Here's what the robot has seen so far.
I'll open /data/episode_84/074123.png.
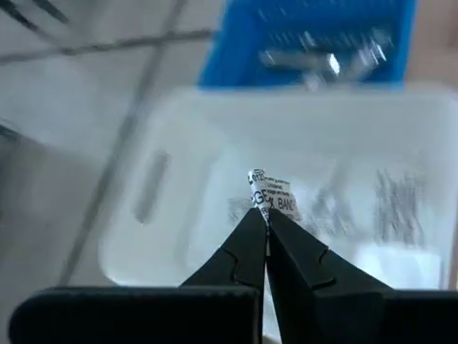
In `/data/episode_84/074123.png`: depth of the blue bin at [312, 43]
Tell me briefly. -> 10.7 inches, roughly.
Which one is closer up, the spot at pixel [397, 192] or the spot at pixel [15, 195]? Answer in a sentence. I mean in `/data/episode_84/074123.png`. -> The spot at pixel [397, 192] is closer.
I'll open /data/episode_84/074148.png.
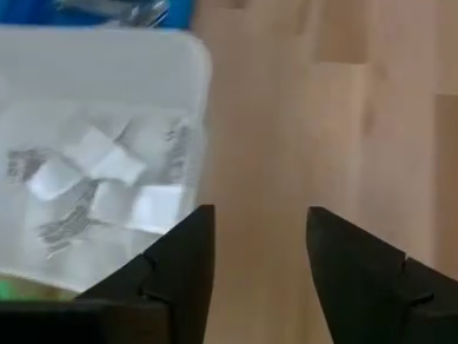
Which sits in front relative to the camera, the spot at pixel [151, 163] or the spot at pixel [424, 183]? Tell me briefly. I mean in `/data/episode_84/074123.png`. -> The spot at pixel [424, 183], by the look of it.
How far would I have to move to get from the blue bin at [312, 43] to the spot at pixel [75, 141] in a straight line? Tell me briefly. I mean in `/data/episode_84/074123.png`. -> About 81.7 inches.
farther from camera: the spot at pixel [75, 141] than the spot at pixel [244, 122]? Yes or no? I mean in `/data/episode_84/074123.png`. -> yes
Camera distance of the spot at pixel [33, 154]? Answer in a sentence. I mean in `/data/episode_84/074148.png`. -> The depth is 10.8 inches.
